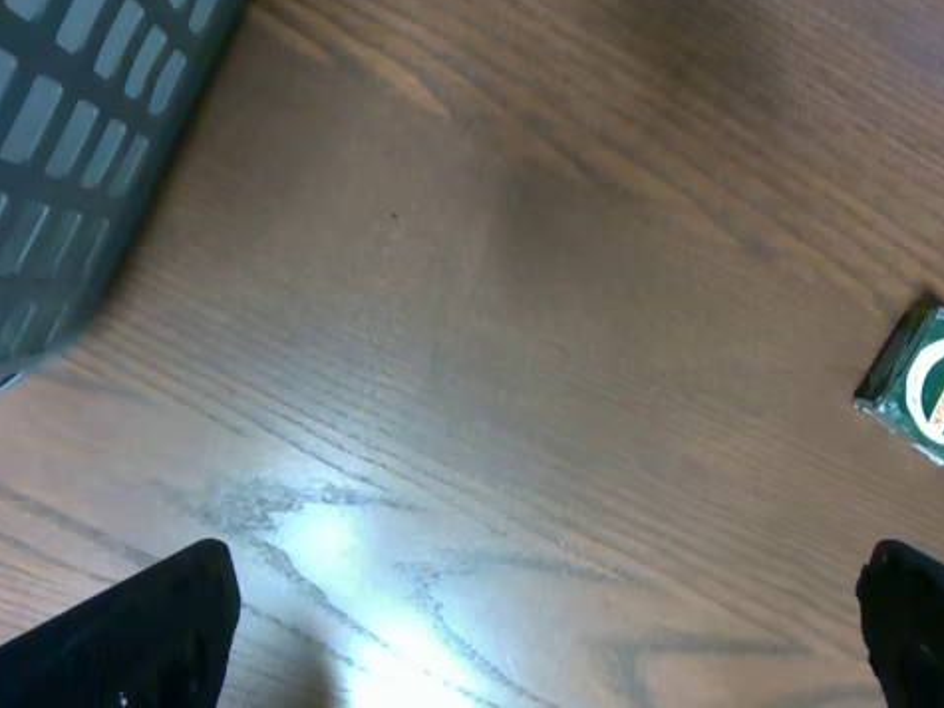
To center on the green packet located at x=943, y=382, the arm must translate right.
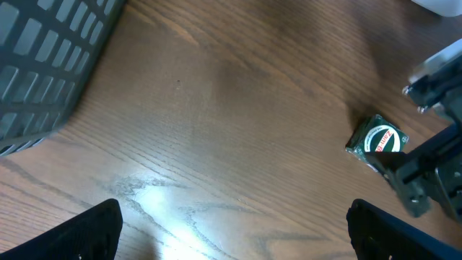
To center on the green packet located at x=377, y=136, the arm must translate right.
